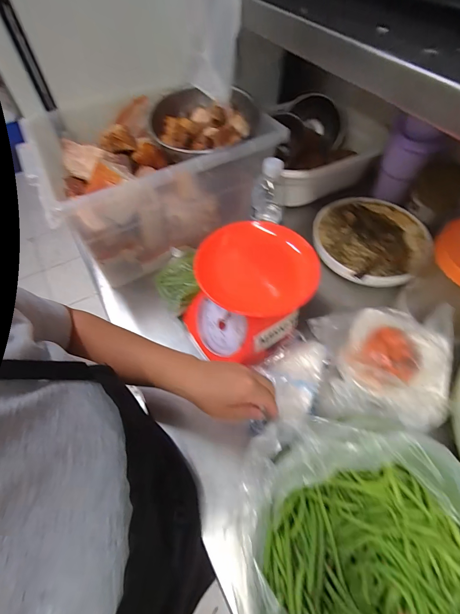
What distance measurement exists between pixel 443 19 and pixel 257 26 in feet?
0.723

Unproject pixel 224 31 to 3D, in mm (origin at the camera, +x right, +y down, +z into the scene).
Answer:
(-10, -462, 512)

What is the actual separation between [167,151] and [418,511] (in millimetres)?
597

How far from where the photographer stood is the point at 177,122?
0.555 metres

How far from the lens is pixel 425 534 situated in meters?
0.316

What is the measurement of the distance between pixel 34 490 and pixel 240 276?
1.123 ft

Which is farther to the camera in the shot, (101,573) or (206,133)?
(206,133)

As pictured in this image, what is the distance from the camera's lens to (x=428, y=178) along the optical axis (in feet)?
2.199

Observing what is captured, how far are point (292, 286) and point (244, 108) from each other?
0.368m

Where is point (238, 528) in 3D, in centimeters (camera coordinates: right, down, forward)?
(0.9, 23.8, 32.8)

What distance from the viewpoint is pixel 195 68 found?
561 millimetres

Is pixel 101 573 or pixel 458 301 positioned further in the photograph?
pixel 458 301

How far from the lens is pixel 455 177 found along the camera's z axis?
0.652m

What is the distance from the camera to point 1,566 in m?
0.157

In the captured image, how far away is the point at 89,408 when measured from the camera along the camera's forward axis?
0.229m

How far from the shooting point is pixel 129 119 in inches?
25.14

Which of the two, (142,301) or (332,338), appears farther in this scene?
(142,301)

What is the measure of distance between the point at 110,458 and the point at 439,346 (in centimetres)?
46.6

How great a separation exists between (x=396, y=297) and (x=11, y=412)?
606mm

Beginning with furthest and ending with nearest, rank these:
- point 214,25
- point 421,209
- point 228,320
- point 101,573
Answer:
point 421,209
point 214,25
point 228,320
point 101,573

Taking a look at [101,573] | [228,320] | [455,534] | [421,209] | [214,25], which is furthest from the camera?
[421,209]

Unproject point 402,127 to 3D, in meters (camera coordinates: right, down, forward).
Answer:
(0.330, -0.343, 0.584)

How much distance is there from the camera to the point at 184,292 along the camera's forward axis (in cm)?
52.3
